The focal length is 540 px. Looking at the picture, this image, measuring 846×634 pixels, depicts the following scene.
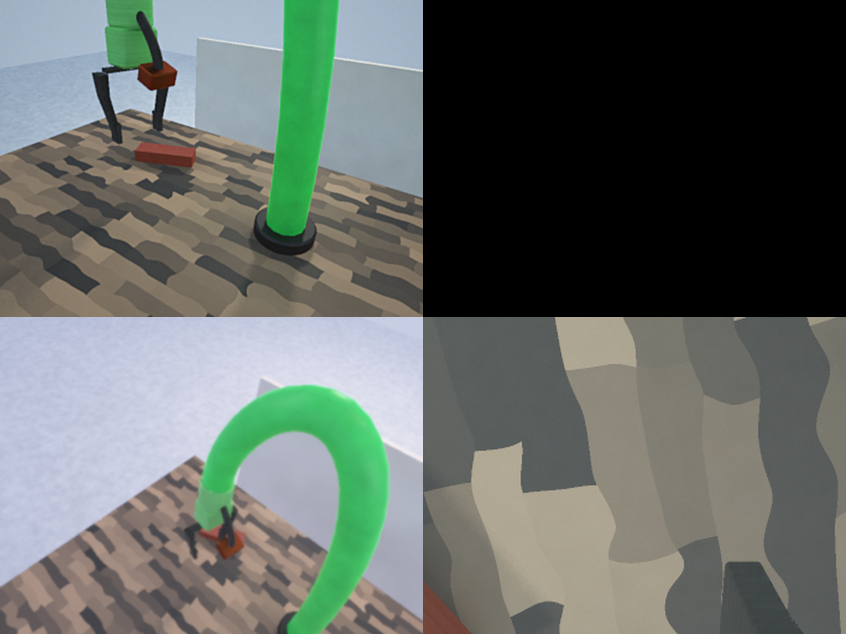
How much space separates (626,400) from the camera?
0.656 ft

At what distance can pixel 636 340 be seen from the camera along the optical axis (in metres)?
0.193

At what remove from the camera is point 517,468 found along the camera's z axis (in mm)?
205

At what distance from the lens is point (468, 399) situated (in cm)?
19.5

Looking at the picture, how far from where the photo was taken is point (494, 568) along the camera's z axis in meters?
0.219

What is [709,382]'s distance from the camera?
200 millimetres

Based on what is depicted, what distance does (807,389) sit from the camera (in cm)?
20.4

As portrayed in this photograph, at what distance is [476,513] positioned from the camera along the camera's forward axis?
0.210 meters

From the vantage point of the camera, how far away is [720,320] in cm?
19.3
